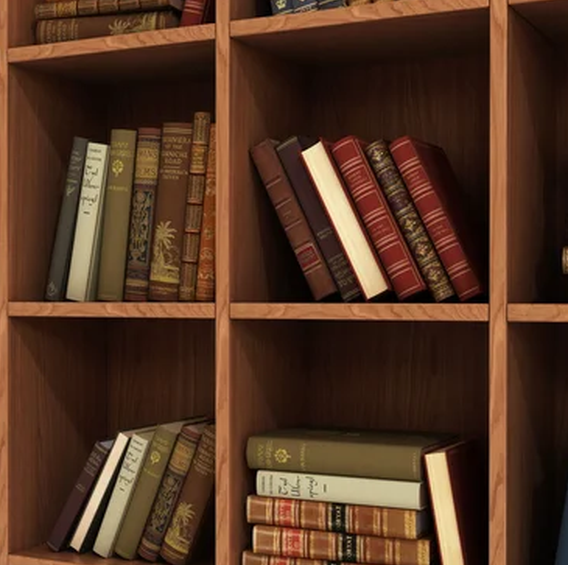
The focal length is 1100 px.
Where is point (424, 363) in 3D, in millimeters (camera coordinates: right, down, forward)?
(226, 131, 1777)

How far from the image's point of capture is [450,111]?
69.8 inches

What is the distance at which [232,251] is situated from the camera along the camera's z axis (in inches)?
63.4

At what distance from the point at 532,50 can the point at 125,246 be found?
69 cm

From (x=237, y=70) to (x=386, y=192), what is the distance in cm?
29

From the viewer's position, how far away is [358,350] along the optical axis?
1827mm

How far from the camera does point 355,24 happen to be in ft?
5.08

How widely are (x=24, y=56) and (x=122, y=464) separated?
26.4 inches

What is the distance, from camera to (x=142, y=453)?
1727 mm

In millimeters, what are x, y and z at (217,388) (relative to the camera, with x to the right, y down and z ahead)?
(-97, 154, 1604)

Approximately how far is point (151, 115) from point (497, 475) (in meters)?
0.96

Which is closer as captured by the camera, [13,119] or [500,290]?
[500,290]

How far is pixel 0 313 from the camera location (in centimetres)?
178

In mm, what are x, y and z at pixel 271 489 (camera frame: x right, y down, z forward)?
(-18, 304, 1615)

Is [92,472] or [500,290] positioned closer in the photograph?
[500,290]

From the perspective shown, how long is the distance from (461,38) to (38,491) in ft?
3.28

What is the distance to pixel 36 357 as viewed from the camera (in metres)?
1.84

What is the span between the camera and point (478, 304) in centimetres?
145

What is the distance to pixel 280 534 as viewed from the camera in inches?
62.8

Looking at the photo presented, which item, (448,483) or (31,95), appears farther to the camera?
(31,95)

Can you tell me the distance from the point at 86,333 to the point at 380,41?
2.44ft
